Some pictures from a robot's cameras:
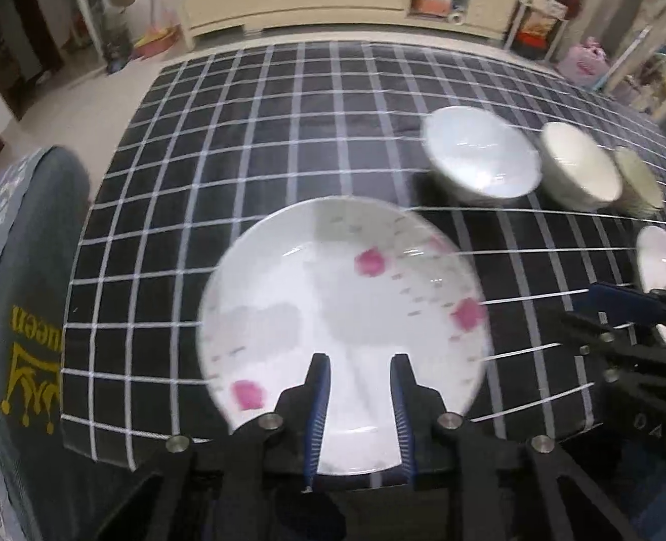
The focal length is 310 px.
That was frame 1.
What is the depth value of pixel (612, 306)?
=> ~0.133 metres.
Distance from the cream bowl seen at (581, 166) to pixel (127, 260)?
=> ~0.510 metres.
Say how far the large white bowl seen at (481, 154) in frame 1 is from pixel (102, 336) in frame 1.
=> ~0.406 metres.
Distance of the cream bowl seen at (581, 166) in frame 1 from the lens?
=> ~0.273 metres.
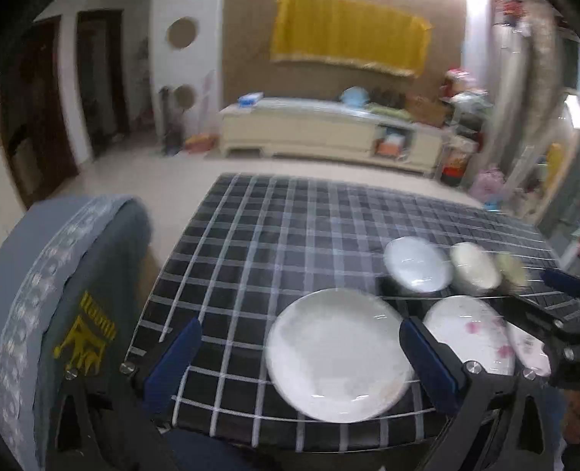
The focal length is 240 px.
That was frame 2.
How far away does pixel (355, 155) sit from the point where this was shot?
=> ~1.632 metres.
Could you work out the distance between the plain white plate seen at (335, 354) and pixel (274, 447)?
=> ~0.140 metres.
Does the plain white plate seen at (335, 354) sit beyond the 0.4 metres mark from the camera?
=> No.
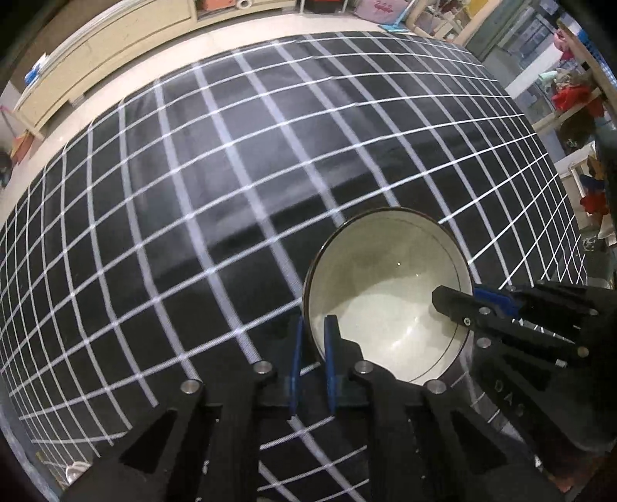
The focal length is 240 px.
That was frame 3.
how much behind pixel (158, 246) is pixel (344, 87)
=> ~0.050 metres.
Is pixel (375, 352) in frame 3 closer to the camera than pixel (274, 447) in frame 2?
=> Yes.
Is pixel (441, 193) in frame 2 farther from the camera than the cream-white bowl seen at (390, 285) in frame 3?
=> Yes.
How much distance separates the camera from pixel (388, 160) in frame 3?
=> ~0.201 metres.
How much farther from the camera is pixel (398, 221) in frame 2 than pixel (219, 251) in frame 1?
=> 0.228 metres.
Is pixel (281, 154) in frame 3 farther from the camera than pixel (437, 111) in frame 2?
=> No.
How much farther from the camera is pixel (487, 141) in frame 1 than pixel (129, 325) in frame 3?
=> 0.124 metres.
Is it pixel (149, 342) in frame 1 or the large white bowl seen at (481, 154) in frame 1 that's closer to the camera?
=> Pixel (149, 342) in frame 1.
